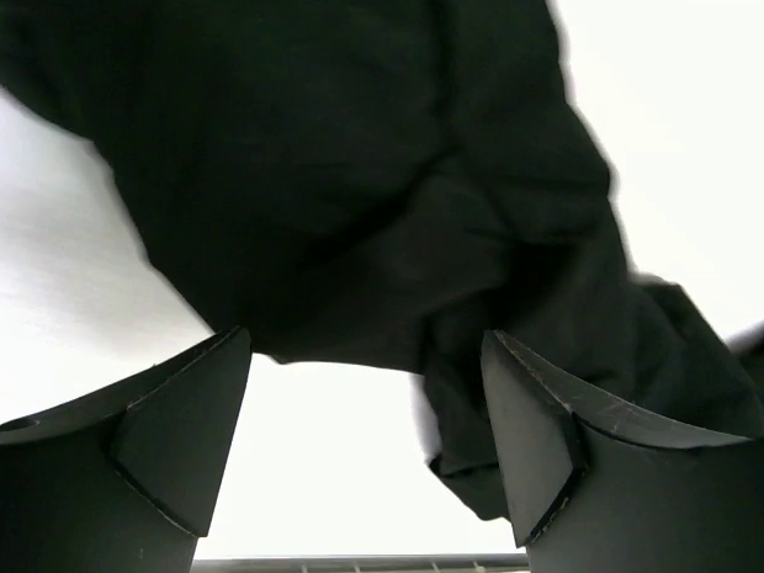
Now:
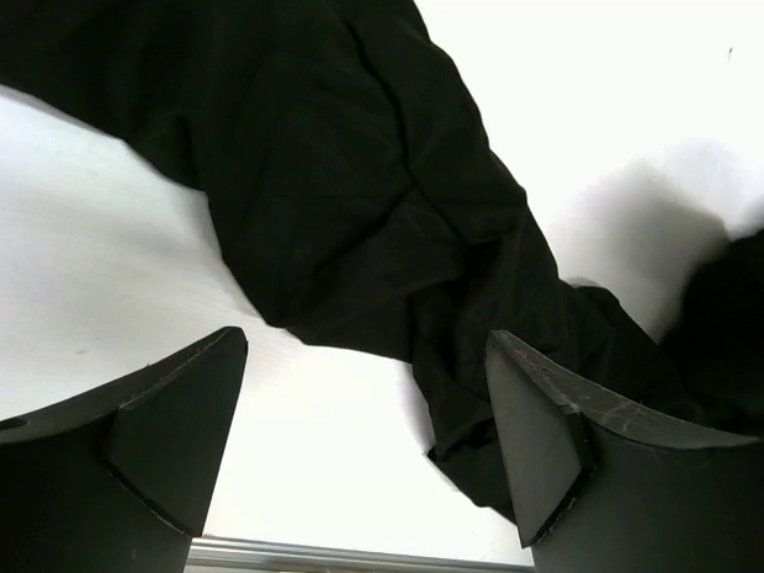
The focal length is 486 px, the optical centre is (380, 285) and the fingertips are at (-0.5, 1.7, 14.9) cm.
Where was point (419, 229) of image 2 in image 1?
[455, 218]
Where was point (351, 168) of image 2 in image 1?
[359, 118]
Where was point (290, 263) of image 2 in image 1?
[259, 259]
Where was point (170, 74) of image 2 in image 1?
out of view
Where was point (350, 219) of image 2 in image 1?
[351, 198]
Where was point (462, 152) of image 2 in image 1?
[533, 104]
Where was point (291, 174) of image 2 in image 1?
[260, 127]
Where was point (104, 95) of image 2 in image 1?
out of view
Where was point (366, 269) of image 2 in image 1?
[376, 273]
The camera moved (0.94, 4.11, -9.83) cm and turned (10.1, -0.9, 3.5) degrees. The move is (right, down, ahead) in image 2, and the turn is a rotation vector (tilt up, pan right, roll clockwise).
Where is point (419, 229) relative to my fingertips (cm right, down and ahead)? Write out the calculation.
In image 1: (455, 218)
Lens distortion: small
With the camera's turn undone = (455, 218) rotated by (-10.1, 0.9, -3.5) degrees = (461, 299)
Shift in y = 299 - 229 = 70 px
Pixels from centre = 299 - 285 = 14 px
Depth = (focal length × move down - pixels from centre × move ahead) / shift = (486 × 4.11 - 14 × (-9.83)) / 70 = (1997.46 - (-137.62)) / 70 = 2135.08 / 70 = 30.5 cm
Right of the camera = (x - centre x) × depth / focal length = (419 - 380) × 30.5 / 486 = 2.4 cm
Down from the camera = (y - centre y) × depth / focal length = (229 - 285) × 30.5 / 486 = -3.5 cm
Offset = (right, down, depth) - fingertips = (2.4, -3.5, 30.5) - (-0.5, 1.7, 14.9) = (2.9, -5.2, 15.6) cm
Is that point where the fingertips would close? no
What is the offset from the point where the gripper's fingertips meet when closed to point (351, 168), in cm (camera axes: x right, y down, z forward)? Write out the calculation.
In image 1: (359, 118)
Lens distortion: small
With the camera's turn undone = (359, 118) rotated by (-10.1, 0.9, -3.5) degrees = (360, 211)
Shift in y = 211 - 168 = 43 px
Pixels from centre = 211 - 285 = -74 px
Depth = (focal length × move down - pixels from centre × move ahead) / shift = (486 × 4.11 - (-74) × (-9.83)) / 43 = (1997.46 - 727.42) / 43 = 1270.04 / 43 = 29.5 cm
Right of the camera = (x - centre x) × depth / focal length = (351 - 380) × 29.5 / 486 = -1.8 cm
Down from the camera = (y - centre y) × depth / focal length = (168 - 285) × 29.5 / 486 = -7.1 cm
Offset = (right, down, depth) - fingertips = (-1.8, -7.1, 29.5) - (-0.5, 1.7, 14.9) = (-1.3, -8.8, 14.6) cm
Is that point where the fingertips would close? no
